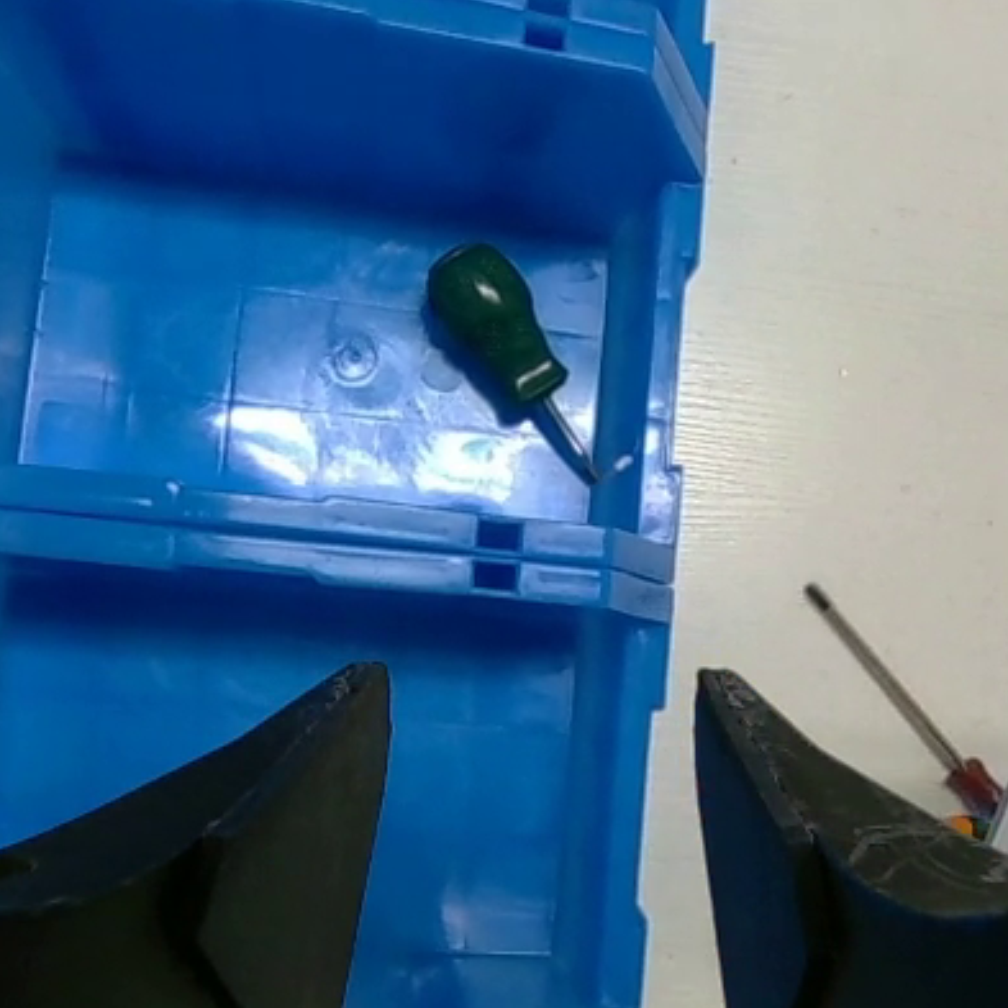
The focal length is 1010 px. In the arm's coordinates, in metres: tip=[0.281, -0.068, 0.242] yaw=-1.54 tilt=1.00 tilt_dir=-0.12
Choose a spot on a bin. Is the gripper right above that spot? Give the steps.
Bin: pixel (55, 642)
Spot straight below the gripper: (419, 679)
Error right in the picture ≈ -0.126 m
Error up in the picture ≈ 0.012 m
Picture right, in the arm's axes = (cos(yaw), sin(yaw)) = (cos(-1.54), sin(-1.54)) = (0.031, -1.000)
Picture up, in the arm's axes = (-sin(yaw), cos(yaw)) = (1.000, 0.031)
Move = error right * picture right + error up * picture up = -0.126 * (0.031, -1.000) + 0.012 * (1.000, 0.031) = (0.008, 0.126) m
New position = tip + move = (0.281, -0.068) + (0.008, 0.126) = (0.289, 0.058) m
Length of the move = sqrt(0.008^2 + 0.126^2) = 0.126 m
Lined up (within 0.02 m)? 0.126 >= 0.02, so no
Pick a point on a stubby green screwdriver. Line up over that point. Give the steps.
Stubby green screwdriver: pixel (498, 334)
Spot straight below the gripper: (419, 679)
Error right in the picture ≈ 0.024 m
Error up in the picture ≈ 0.123 m
Picture right, in the arm's axes = (cos(yaw), sin(yaw)) = (cos(-1.54), sin(-1.54)) = (0.031, -1.000)
Picture up, in the arm's axes = (-sin(yaw), cos(yaw)) = (1.000, 0.031)
Move = error right * picture right + error up * picture up = 0.024 * (0.031, -1.000) + 0.123 * (1.000, 0.031) = (0.124, -0.020) m
New position = tip + move = (0.281, -0.068) + (0.124, -0.020) = (0.405, -0.088) m
Length of the move = sqrt(0.124^2 + (-0.020)^2) = 0.126 m
Lined up to begin with (within 0.02 m)? 0.126 >= 0.02, so no
